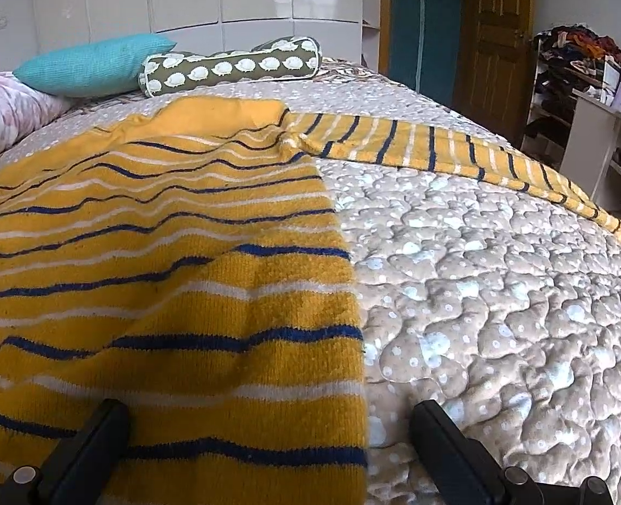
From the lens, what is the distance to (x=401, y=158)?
0.833 ft

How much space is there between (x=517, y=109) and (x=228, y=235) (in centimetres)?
263.6

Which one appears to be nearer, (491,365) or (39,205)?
(491,365)

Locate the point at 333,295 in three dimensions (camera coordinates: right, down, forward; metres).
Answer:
(0.009, 0.016, 0.123)

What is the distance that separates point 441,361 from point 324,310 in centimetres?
5.0

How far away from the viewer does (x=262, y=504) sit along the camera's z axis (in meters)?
0.063

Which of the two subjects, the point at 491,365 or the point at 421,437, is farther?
the point at 491,365

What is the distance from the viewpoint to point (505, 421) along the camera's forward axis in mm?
95

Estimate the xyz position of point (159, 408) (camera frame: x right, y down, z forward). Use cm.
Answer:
(-4.5, 4.7, 8.6)

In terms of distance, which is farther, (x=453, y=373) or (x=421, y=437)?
(x=453, y=373)

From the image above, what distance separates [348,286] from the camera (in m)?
0.128

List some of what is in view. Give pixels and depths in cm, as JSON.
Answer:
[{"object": "bolster", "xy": [233, 66], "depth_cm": 65.3}, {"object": "quilt", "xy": [521, 312], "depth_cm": 13.8}]

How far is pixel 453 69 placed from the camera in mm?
2733

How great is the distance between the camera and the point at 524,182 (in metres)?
0.240

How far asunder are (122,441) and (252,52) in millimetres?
782

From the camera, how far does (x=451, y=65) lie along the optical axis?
8.912 feet

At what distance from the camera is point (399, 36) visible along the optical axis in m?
2.504

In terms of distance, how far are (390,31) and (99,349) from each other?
3.026m
